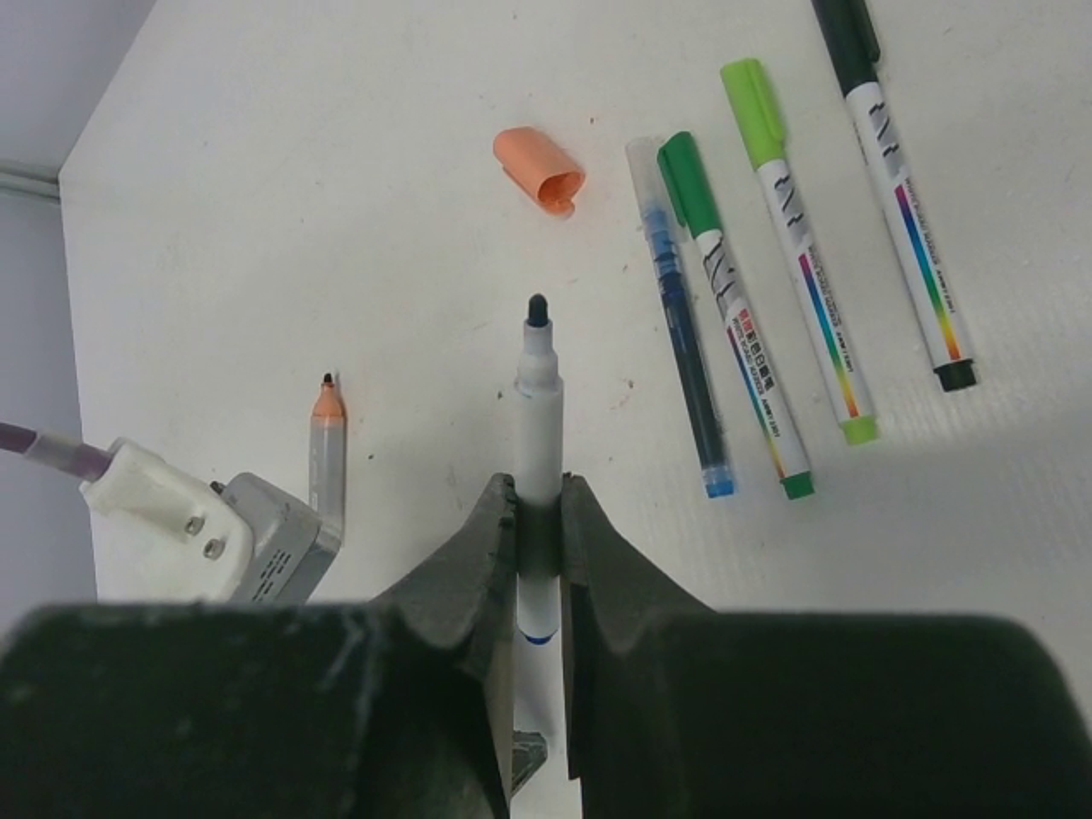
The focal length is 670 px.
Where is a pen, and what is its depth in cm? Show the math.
Location: (753, 101)
Opposite edges: (739, 62), (865, 441)
Apparent size = sqrt((865 - 739)^2 + (441 - 62)^2) = 399 px
Physical size ≈ 13.7 cm
Depth = focal length * physical size / apparent size = 670 * 13.7 / 399 = 23.0 cm
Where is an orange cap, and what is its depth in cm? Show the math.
Location: (529, 154)
Opposite edges: (505, 132), (570, 197)
Apparent size = sqrt((570 - 505)^2 + (197 - 132)^2) = 92 px
Physical size ≈ 4.0 cm
Depth = focal length * physical size / apparent size = 670 * 4.0 / 92 = 29.1 cm
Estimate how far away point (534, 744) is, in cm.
28.0
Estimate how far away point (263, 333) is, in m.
0.457
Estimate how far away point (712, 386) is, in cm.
24.7
